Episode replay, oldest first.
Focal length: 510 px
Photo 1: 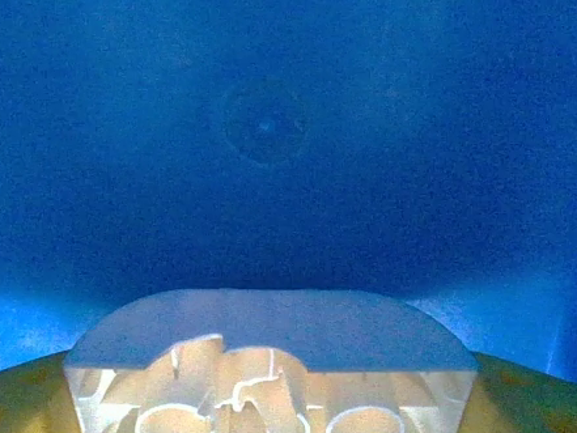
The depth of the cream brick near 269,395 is 0.086 m.
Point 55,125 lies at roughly 0.090 m from the camera.
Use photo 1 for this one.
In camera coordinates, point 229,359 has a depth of 0.084 m.
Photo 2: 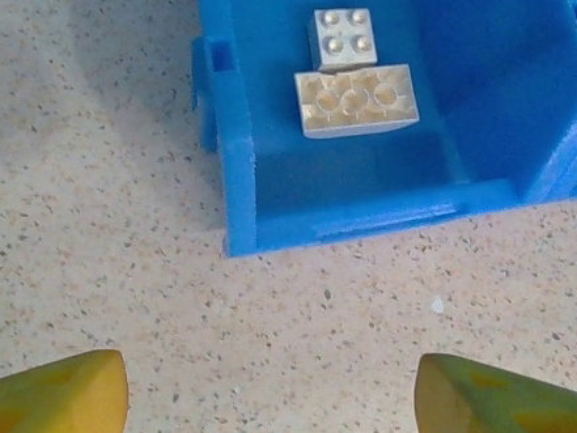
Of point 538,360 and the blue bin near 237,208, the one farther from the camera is point 538,360.
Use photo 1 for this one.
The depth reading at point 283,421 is 0.086 m.
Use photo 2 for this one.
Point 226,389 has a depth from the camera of 0.265 m.
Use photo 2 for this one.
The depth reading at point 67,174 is 0.263 m.
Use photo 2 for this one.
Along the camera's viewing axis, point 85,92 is 0.270 m out.
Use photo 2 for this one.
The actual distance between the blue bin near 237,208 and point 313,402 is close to 0.131 m.
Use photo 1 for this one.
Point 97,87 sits 0.088 m from the camera.
